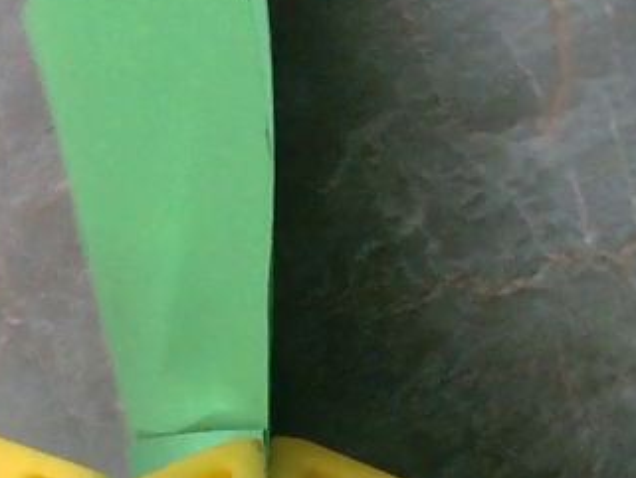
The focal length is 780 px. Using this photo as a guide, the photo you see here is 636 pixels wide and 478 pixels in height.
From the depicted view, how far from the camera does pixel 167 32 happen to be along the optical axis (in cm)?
12.4

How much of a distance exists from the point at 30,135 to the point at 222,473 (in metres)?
0.137

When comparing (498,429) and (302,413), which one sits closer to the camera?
(498,429)

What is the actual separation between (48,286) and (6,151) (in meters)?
0.041

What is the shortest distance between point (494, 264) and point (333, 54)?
3.8cm

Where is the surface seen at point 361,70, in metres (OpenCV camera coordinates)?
(0.006, -0.023, 0.106)

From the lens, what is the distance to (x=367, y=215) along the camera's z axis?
0.109 m

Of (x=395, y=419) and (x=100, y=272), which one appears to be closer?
(x=395, y=419)

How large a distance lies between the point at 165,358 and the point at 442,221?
7.0 cm

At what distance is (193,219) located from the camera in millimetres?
129

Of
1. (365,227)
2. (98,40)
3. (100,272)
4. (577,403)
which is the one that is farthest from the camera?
(100,272)

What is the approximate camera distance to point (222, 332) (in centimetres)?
12.9

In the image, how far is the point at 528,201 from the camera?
0.090m

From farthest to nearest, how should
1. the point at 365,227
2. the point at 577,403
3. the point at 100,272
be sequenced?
the point at 100,272
the point at 365,227
the point at 577,403

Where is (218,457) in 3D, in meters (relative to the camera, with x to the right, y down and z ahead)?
(-0.011, 0.024, 0.086)

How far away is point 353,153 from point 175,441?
0.235 ft

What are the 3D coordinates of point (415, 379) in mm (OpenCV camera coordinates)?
(13, 19, 107)

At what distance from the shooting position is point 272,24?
0.388 ft

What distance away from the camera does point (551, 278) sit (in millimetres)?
89

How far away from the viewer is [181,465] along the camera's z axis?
84 mm

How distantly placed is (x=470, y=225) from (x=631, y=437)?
2.9 centimetres

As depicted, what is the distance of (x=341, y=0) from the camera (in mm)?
107
